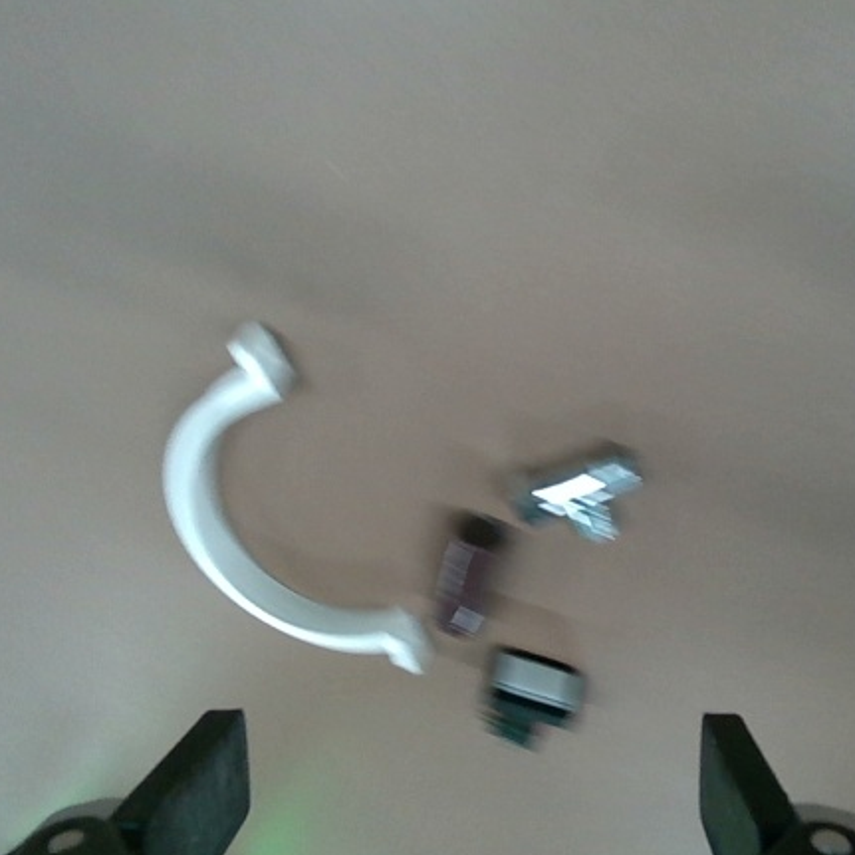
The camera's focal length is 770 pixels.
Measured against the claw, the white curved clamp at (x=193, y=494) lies left.
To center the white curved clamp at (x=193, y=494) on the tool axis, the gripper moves 6 inches to the left and 1 inch up.
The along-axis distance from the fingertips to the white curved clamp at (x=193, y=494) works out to 9 inches.
